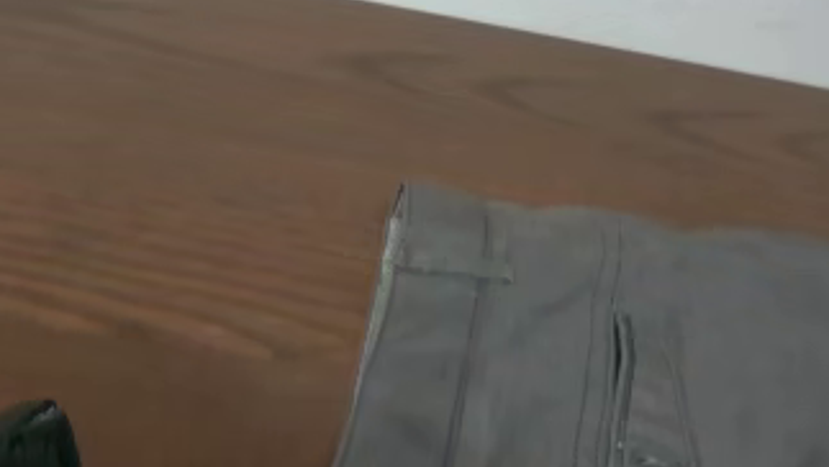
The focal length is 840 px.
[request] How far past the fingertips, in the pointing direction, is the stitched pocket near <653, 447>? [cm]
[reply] 16.3 cm.
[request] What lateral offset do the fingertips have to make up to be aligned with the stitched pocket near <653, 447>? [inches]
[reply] 2.7 in right.
